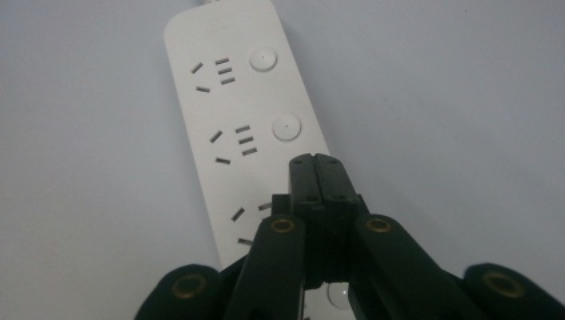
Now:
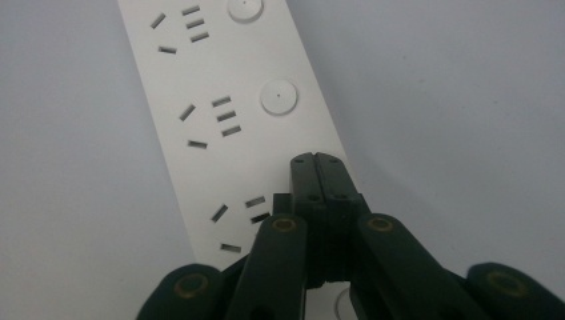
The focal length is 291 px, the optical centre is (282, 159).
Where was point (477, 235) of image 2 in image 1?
[445, 243]
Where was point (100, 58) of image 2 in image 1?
[143, 92]
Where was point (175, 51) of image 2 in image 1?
[208, 90]
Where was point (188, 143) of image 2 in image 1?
[216, 160]
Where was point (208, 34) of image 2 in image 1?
[234, 78]
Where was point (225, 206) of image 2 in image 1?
[243, 209]
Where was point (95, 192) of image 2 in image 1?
[131, 200]
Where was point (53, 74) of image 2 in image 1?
[104, 103]
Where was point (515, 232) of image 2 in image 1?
[475, 242]
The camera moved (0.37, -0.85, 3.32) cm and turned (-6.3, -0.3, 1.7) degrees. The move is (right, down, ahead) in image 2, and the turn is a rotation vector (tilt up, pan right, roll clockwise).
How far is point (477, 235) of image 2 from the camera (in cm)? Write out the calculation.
Same point in image 1: (445, 243)
Lens distortion: small
Without the rotation = (445, 243) rotated by (6.3, 0.3, -1.7) degrees = (445, 205)
Parallax in x = 445 - 477 = -32 px
Pixels from centre = 445 - 282 = 163 px
Depth = (focal length * move right - pixels from centre * move ahead) / parallax = (291 * 0.37 - 163 * 3.32) / (-32) = (107.67 - 541.16) / (-32) = -433.49 / (-32) = 13.5 cm
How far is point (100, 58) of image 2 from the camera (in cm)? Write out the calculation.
Same point in image 1: (143, 92)
Lens distortion: small
Without the rotation = (143, 92) rotated by (6.3, 0.3, -1.7) degrees = (138, 62)
Parallax in x = 138 - 100 = 38 px
Pixels from centre = 138 - 282 = -144 px
Depth = (focal length * move right - pixels from centre * move ahead) / parallax = (291 * 0.37 - (-144) * 3.32) / 38 = (107.67 - (-478.08)) / 38 = 585.75 / 38 = 15.4 cm
